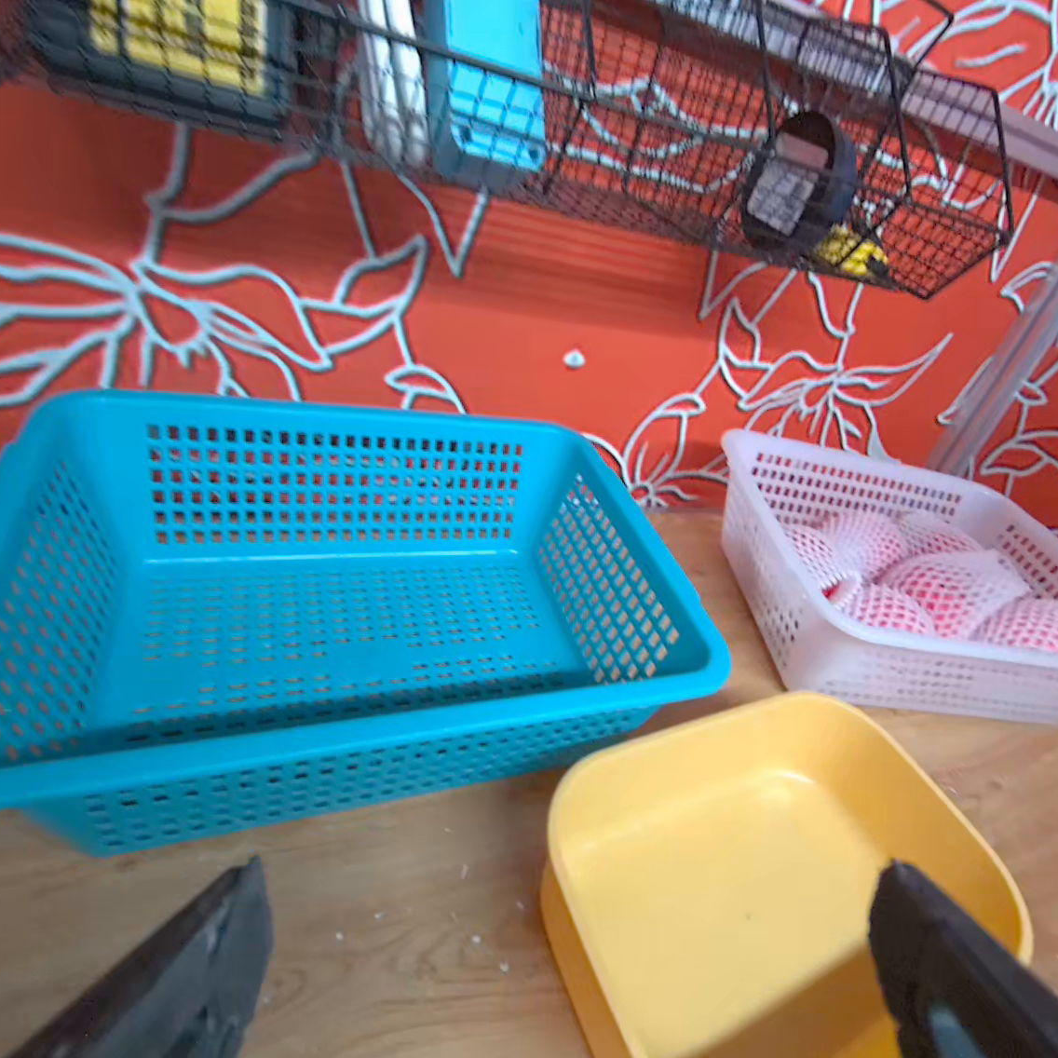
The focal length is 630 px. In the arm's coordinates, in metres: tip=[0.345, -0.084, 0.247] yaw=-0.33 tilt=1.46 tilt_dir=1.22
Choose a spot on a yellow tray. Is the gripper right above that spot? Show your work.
Yellow tray: at (729, 872)
Where the gripper would land: below the picture
Gap right in the picture ≈ 0.150 m
Gap up in the picture ≈ 0.153 m
Picture right, in the arm's axes = (cos(yaw), sin(yaw)) = (cos(-0.33), sin(-0.33)) = (0.946, -0.324)
Picture up, in the arm's axes = (-sin(yaw), cos(yaw)) = (0.324, 0.946)
Move = gap right × picture right + gap up × picture up = 0.150 × (0.946, -0.324) + 0.153 × (0.324, 0.946) = (0.191, 0.096) m
New position = tip + move = (0.345, -0.084) + (0.191, 0.096) = (0.536, 0.012) m
Distance to move = √(0.191² + 0.096²) = 0.214 m
Lined up (within 0.02 m)? 0.214 ≥ 0.02, so no
